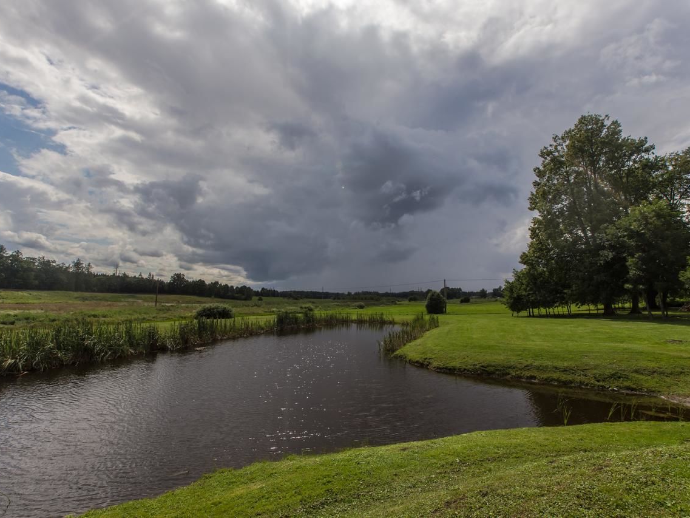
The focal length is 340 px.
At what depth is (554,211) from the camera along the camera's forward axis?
130ft

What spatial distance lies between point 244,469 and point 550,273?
43.1 m

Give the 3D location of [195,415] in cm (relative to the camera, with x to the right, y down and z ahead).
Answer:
(-572, 606, 1355)

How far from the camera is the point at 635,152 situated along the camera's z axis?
37.1 metres

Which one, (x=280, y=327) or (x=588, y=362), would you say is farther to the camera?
(x=280, y=327)

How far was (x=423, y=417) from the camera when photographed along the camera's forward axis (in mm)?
12454

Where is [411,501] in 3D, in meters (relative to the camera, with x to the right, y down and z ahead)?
(1.05, 3.76, 5.29)

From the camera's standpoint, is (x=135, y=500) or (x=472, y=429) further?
(x=472, y=429)

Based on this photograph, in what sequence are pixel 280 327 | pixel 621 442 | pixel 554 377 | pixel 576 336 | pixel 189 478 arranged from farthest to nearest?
1. pixel 280 327
2. pixel 576 336
3. pixel 554 377
4. pixel 189 478
5. pixel 621 442

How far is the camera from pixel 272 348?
30653 millimetres

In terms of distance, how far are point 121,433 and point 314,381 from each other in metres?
9.17

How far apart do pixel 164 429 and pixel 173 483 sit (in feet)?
14.0

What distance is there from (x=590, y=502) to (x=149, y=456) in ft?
35.9

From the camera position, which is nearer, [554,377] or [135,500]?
[135,500]

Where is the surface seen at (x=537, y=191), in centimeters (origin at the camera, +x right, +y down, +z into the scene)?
(2505, -866, 4333)

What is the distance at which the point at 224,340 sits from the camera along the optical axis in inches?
1431

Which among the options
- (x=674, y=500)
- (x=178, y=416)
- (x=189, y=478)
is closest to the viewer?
(x=674, y=500)

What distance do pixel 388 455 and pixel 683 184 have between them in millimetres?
53375

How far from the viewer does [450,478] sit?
6241mm

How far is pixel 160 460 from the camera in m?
9.94

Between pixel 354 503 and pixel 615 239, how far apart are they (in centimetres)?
3828

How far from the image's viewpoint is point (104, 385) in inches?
733

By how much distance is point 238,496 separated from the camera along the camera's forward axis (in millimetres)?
6621
